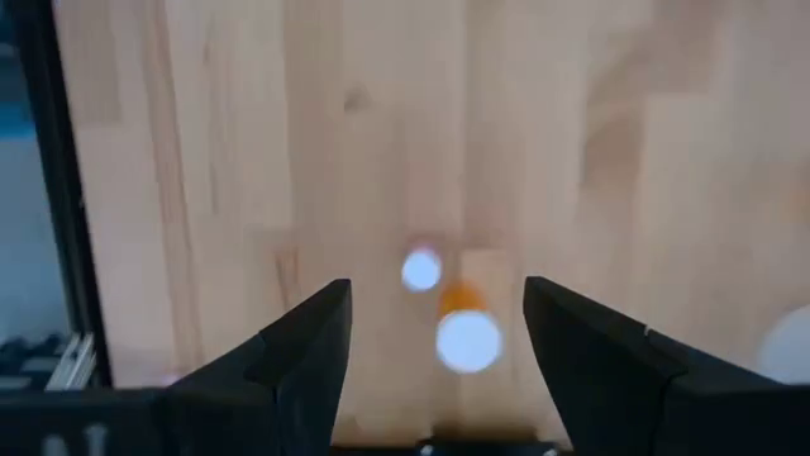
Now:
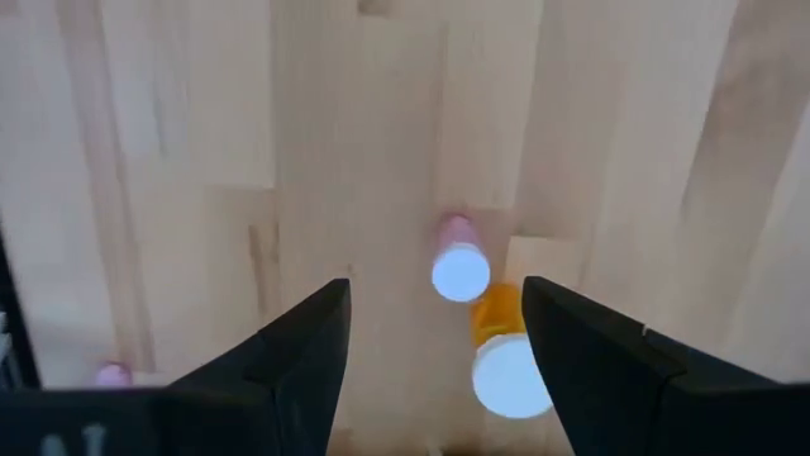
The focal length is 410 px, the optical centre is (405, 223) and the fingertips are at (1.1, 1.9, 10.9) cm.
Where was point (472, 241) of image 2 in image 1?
[434, 255]
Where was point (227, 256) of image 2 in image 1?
[260, 282]
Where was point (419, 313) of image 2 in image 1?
[401, 314]
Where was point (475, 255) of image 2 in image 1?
[437, 265]
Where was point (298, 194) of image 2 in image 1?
[309, 230]
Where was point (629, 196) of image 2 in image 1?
[540, 216]
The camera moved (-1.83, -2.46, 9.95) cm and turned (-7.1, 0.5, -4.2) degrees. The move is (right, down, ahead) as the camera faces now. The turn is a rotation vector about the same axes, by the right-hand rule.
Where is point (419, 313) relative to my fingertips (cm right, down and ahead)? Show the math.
Same point in image 1: (401, 314)
Lens distortion: small
Corrected for the turn = (401, 314) rotated by (7.1, -0.5, 4.2) degrees = (393, 261)
Shift in y = 261 − 313 = -52 px
Pixels from centre = 261 − 223 = 38 px
Depth = (focal length × move down − pixels from centre × move ahead) / shift = (410 × (-2.46) − 38 × 9.95) / (-52) = (-1008.6 − 378.1) / (-52) = -1386.7 / (-52) = 26.7 cm
Right of the camera = (x − centre x) × depth / focal length = (419 − 405) × 26.7 / 410 = 0.9 cm
Down from the camera = (y − centre y) × depth / focal length = (313 − 223) × 26.7 / 410 = 5.9 cm
Offset = (right, down, depth) − fingertips = (0.9, 5.9, 26.7) − (1.1, 1.9, 10.9) = (-0.2, 4.0, 15.8) cm
Between the fingers? no
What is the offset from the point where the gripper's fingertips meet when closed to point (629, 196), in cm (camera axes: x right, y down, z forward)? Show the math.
Same point in image 1: (540, 216)
Lens distortion: small
Corrected for the turn = (540, 216) rotated by (7.1, -0.5, 4.2) degrees = (539, 175)
Shift in x = 539 − 629 = -90 px
Pixels from centre = 539 − 405 = 134 px
Depth = (focal length × move right − pixels from centre × move ahead) / shift = (410 × (-1.83) − 134 × 9.95) / (-90) = (-750.3 − 1333.3) / (-90) = -2083.6 / (-90) = 23.2 cm
Right of the camera ≈ 12.9 cm
Down from the camera ≈ -1.5 cm
Offset = (right, down, depth) − fingertips = (12.9, -1.5, 23.2) − (1.1, 1.9, 10.9) = (11.8, -3.4, 12.3) cm
Between the fingers? no
